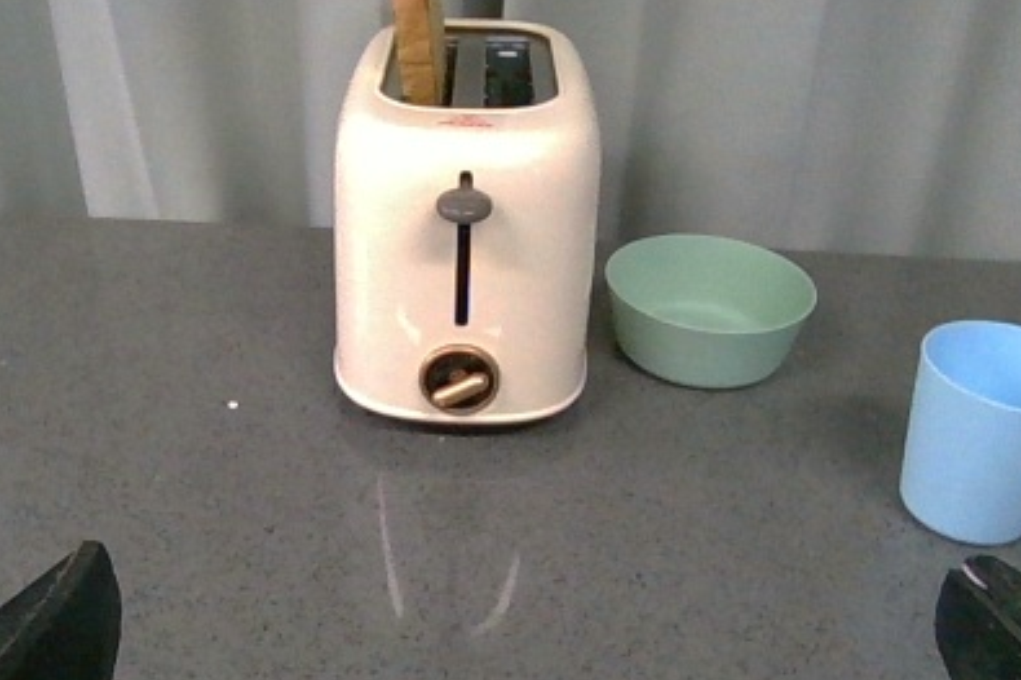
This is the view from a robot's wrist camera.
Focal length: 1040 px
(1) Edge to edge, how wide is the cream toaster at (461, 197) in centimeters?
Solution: 12.3 cm
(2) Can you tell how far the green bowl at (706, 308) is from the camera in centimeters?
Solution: 65.1 cm
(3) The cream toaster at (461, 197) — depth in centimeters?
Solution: 44.8 cm
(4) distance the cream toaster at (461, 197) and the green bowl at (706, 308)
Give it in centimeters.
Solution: 26.2 cm
